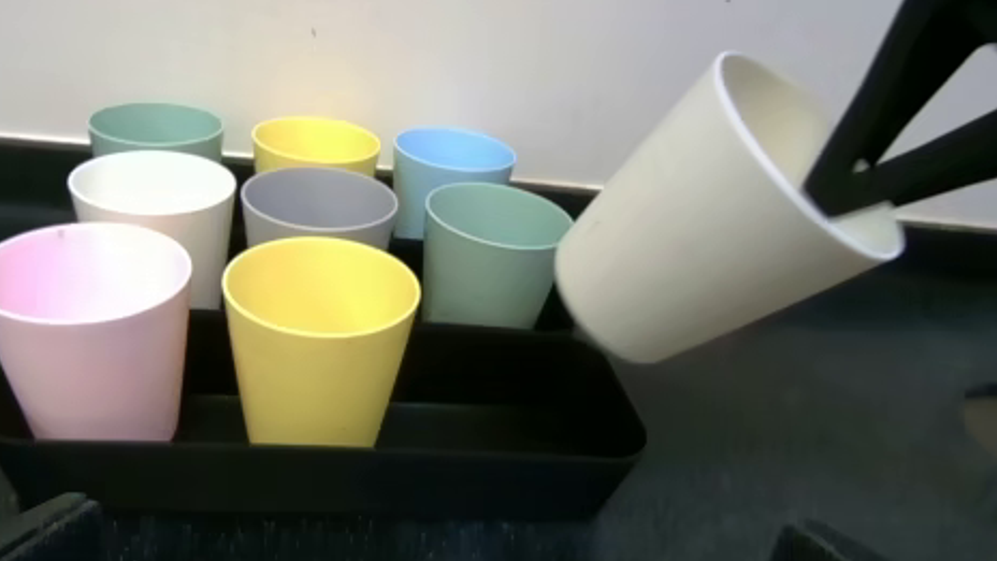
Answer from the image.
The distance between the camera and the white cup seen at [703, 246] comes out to 20 centimetres.
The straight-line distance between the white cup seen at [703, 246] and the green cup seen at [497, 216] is 20 centimetres.
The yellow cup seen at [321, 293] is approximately 7 centimetres in width.
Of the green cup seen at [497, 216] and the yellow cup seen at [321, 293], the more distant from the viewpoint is the green cup.
